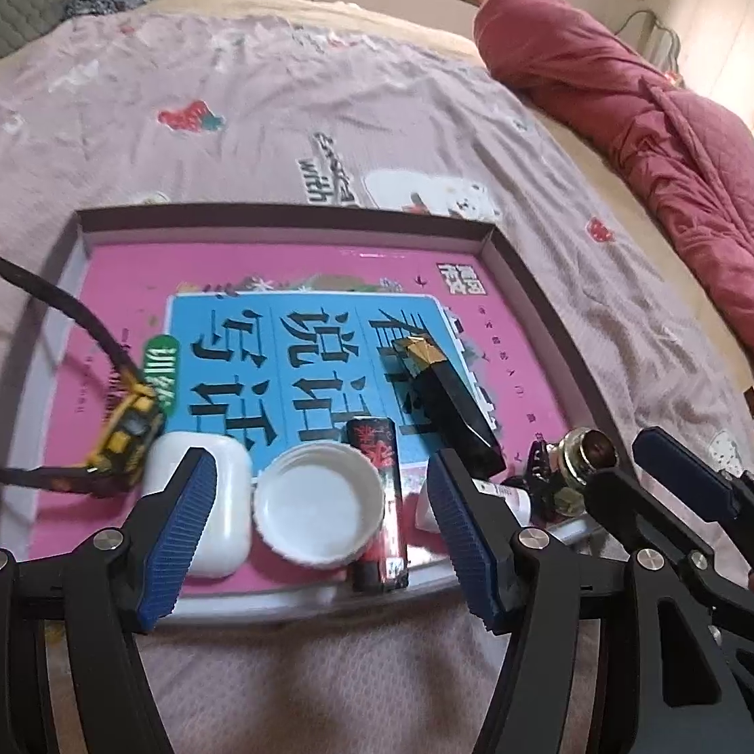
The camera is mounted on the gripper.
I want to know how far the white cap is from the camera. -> About 14.9 centimetres.
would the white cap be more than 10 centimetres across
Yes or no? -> No.
